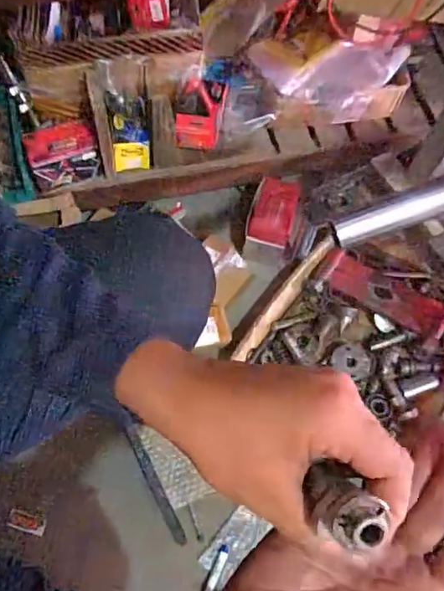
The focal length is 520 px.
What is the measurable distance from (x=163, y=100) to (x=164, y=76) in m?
0.073

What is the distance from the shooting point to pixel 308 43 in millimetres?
855

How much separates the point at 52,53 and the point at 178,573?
2.338 feet

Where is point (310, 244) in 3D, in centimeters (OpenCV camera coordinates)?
(13.8, -8.3, 87.6)

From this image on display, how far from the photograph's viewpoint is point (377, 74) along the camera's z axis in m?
0.820

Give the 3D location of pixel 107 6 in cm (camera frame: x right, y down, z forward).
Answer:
(-16.6, -41.2, 74.4)

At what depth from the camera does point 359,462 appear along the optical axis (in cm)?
25.4

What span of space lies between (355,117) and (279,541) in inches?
30.17

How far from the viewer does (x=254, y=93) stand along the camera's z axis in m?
0.835

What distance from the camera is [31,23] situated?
0.666 meters

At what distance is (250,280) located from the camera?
906 millimetres

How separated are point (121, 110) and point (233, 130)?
0.175 m

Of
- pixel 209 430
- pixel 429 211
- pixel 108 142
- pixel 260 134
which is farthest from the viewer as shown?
pixel 260 134

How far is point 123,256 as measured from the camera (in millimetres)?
662

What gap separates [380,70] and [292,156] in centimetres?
17.0

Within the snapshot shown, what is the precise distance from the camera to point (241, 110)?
0.824 metres

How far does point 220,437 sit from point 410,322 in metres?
0.627

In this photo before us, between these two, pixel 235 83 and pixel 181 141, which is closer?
pixel 181 141

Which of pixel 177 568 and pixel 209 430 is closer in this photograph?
pixel 209 430

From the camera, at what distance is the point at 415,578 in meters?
0.274

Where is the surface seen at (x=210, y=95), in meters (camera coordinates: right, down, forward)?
(-0.020, -0.286, 0.763)

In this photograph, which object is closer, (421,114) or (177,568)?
(177,568)

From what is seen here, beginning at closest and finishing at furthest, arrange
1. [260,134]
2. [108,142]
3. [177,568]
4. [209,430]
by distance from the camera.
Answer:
[209,430], [177,568], [108,142], [260,134]
